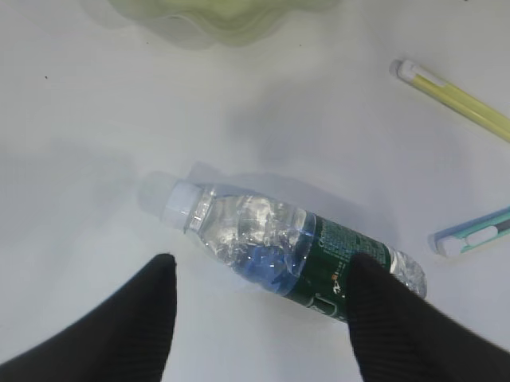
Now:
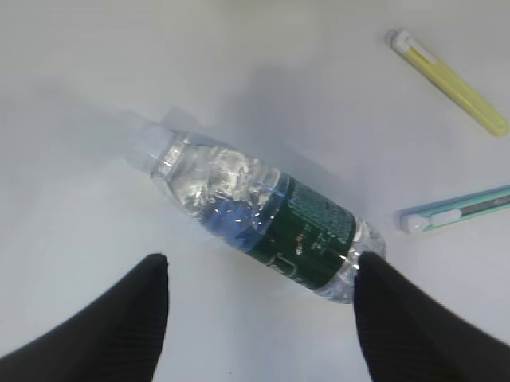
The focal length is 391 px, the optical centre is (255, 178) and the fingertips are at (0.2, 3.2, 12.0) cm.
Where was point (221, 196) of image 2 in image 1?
[252, 243]
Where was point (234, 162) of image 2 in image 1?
[261, 209]
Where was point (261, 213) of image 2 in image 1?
[293, 256]
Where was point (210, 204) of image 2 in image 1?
[243, 253]
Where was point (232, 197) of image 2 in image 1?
[263, 243]
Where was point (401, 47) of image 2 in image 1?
[407, 75]
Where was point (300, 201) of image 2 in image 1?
[330, 239]
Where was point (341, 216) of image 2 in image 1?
[373, 249]
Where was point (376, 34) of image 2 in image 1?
[381, 66]
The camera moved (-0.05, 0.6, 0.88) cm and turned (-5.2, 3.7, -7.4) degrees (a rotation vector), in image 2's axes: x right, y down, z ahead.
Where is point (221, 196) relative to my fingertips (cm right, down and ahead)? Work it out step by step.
Match in image 1: (252, 243)
Lens distortion: small
Without the rotation = (252, 243) rotated by (5.2, -3.7, 7.4) degrees = (221, 205)
Parallax in y = 205 - 196 = 9 px, too small to triangulate
Depth ≈ 24.2 cm
Right of the camera = (x - centre x) · depth / focal length = (221 - 255) · 24.2 / 391 = -2.1 cm
Down from the camera = (y - centre y) · depth / focal length = (196 - 178) · 24.2 / 391 = 1.1 cm
From the fingertips = (right, down, depth) - fingertips = (-2.1, 1.1, 24.2) - (0.2, 3.2, 12.0) = (-2.3, -2.1, 12.2) cm
Would the fingertips close on that exact spot? no
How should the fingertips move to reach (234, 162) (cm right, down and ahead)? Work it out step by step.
Match in image 1: (261, 209)
Lens distortion: small
Without the rotation = (261, 209) rotated by (5.2, -3.7, 7.4) degrees = (234, 172)
Parallax in y = 172 - 162 = 10 px
Pixels from centre = 172 - 178 = -6 px
Depth = (focal length · move down - pixels from centre · move ahead) / parallax = (391 · 0.6 - (-6) · 0.88) / 10 = (234.6 - (-5.28)) / 10 = 239.88 / 10 = 24.0 cm
Right of the camera = (x - centre x) · depth / focal length = (234 - 255) · 24.0 / 391 = -1.3 cm
Down from the camera = (y - centre y) · depth / focal length = (162 - 178) · 24.0 / 391 = -1.0 cm
From the fingertips = (right, down, depth) - fingertips = (-1.3, -1.0, 24.0) - (0.2, 3.2, 12.0) = (-1.5, -4.2, 12.0) cm
Would the fingertips close on that exact spot? no
